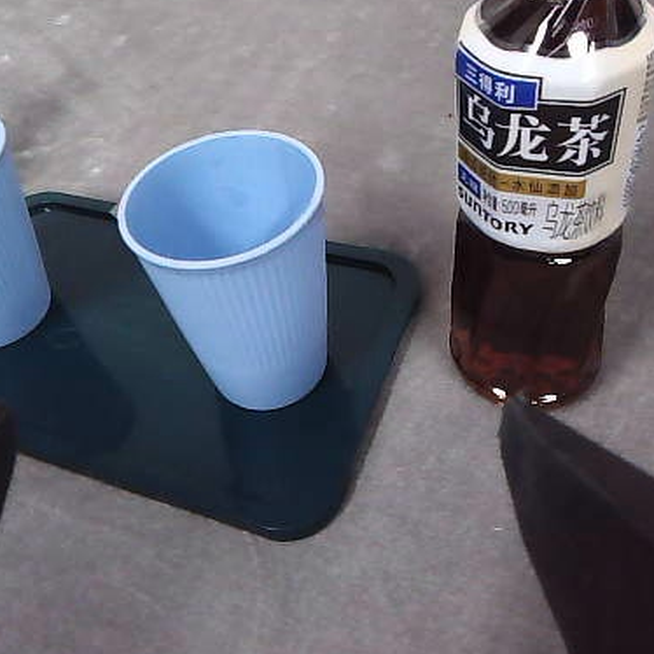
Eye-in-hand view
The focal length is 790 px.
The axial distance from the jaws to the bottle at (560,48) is 5 inches.
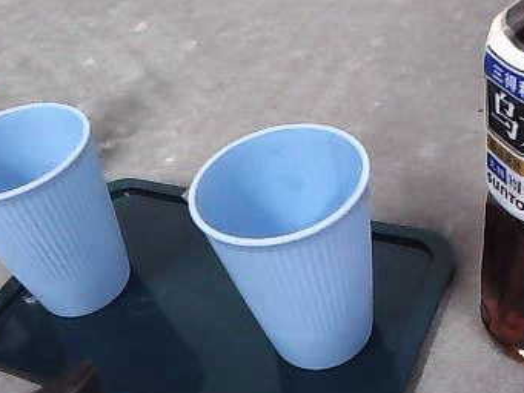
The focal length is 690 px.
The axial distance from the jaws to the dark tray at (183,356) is 9 inches.
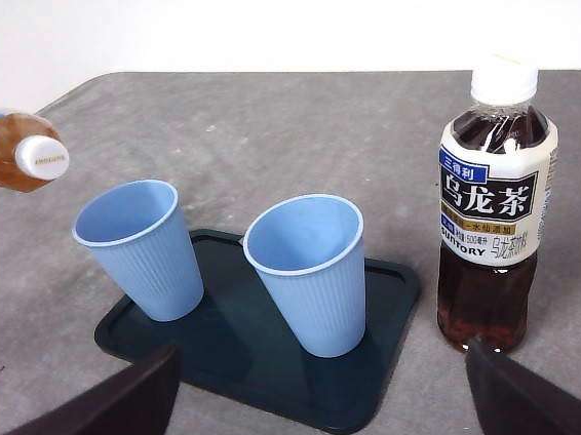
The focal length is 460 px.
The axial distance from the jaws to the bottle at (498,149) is 5 inches.
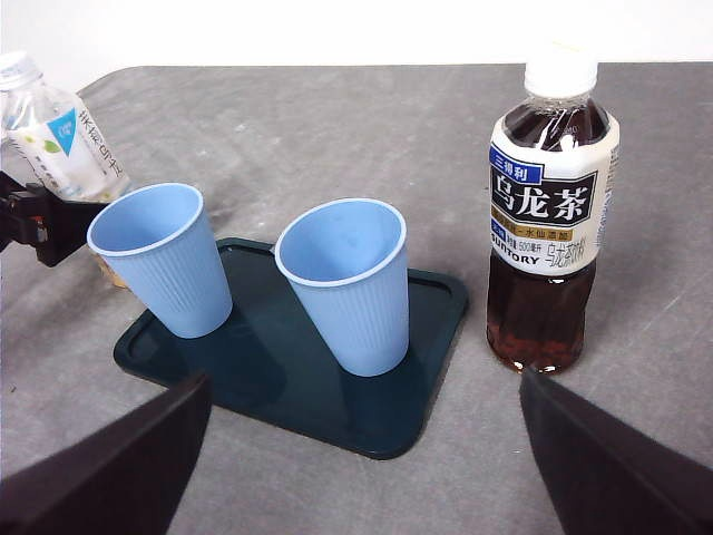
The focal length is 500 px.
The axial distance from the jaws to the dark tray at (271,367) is 9 inches.
